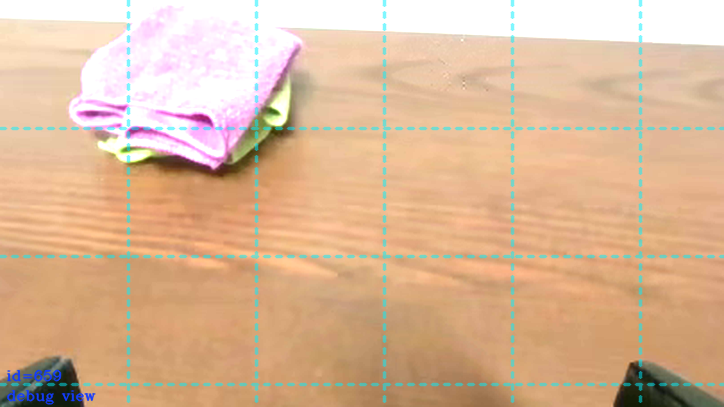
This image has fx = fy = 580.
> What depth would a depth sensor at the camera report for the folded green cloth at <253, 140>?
Approx. 41.0 cm
